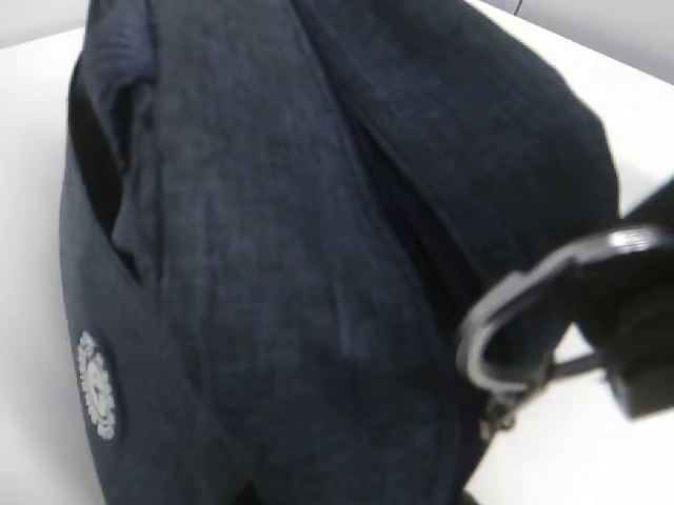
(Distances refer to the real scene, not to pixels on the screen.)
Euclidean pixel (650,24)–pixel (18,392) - 67 cm
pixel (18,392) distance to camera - 24 cm
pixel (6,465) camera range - 22 cm
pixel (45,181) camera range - 34 cm
